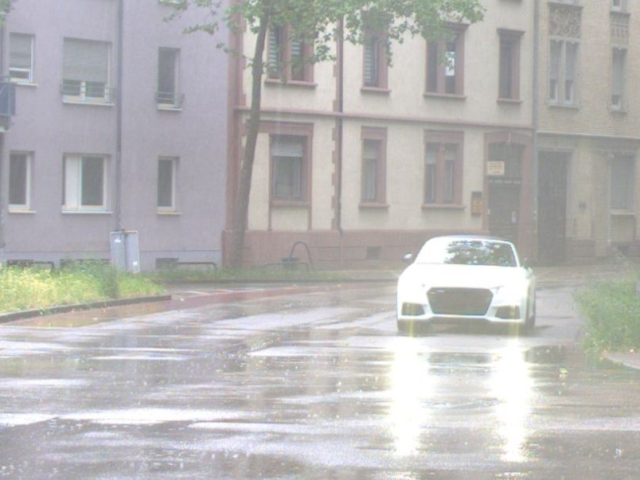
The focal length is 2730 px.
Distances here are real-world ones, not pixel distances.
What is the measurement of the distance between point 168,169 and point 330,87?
7538mm

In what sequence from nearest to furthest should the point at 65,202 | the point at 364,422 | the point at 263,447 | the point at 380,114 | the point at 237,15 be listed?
1. the point at 263,447
2. the point at 364,422
3. the point at 65,202
4. the point at 237,15
5. the point at 380,114

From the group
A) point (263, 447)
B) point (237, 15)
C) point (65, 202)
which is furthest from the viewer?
point (237, 15)

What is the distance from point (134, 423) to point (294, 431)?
1071 mm

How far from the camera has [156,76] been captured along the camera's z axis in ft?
229

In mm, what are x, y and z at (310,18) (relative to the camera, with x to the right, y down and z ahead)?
(-228, -5205, 64636)

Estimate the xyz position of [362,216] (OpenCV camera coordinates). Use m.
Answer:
(1.21, -0.68, 77.60)

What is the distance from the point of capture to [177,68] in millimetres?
70352

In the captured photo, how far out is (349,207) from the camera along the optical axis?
76741 millimetres

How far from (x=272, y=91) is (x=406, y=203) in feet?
25.2

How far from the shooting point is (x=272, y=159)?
6774 cm

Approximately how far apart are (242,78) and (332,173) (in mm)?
4779

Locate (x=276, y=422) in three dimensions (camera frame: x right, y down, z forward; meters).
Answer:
(-0.28, 1.19, 17.90)

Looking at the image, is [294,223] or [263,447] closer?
[263,447]

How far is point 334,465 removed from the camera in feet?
49.9

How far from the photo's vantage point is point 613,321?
3278 cm

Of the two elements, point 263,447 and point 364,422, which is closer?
point 263,447

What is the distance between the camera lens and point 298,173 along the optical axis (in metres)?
74.9

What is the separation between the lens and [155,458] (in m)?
15.5

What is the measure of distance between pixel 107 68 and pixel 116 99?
84 cm

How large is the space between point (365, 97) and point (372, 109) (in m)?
0.49

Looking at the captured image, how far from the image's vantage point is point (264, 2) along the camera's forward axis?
241ft

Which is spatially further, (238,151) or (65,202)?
(238,151)
